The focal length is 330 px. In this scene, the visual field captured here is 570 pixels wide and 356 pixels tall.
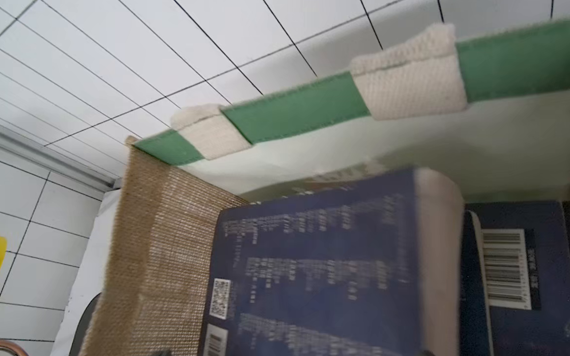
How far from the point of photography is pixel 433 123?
14.8 cm

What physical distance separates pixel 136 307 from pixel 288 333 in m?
0.097

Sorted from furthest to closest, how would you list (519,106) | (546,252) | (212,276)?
(212,276) → (546,252) → (519,106)

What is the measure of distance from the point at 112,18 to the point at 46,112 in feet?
0.963

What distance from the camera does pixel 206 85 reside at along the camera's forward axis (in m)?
0.428

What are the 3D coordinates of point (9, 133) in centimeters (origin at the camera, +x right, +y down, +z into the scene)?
(-51.7, -7.8, 63.1)

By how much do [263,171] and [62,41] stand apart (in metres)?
0.335

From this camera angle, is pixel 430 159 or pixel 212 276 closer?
pixel 430 159

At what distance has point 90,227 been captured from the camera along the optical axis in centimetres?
75.0

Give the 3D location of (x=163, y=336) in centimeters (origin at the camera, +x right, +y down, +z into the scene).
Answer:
(-8.1, 9.9, 22.2)

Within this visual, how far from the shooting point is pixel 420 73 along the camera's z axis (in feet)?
0.405

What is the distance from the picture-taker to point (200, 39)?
1.187 ft

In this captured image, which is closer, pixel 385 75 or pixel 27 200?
pixel 385 75

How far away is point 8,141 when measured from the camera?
63.2 cm

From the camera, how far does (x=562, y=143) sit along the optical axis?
0.444ft

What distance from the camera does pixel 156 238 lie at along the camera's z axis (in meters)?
0.226

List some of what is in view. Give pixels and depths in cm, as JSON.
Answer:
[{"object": "barcode", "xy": [521, 293], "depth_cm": 16.4}, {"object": "blurred navy book", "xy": [316, 274], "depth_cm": 18.3}]

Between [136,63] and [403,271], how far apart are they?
39.5 centimetres
